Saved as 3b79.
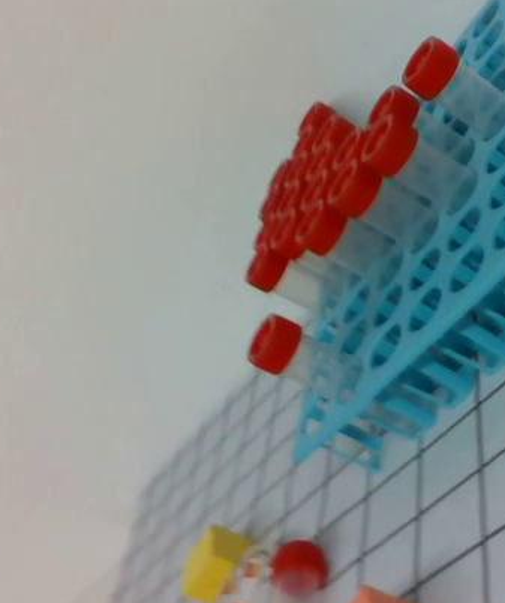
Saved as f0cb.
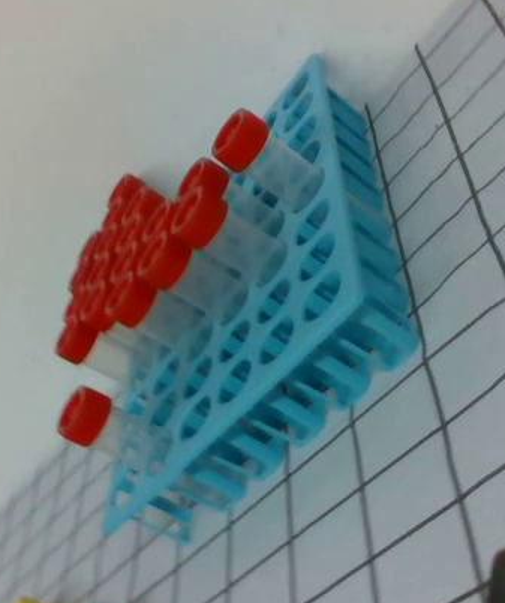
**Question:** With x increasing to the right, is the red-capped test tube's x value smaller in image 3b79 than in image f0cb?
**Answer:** no

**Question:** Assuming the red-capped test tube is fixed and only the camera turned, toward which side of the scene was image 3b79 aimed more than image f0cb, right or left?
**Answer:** left

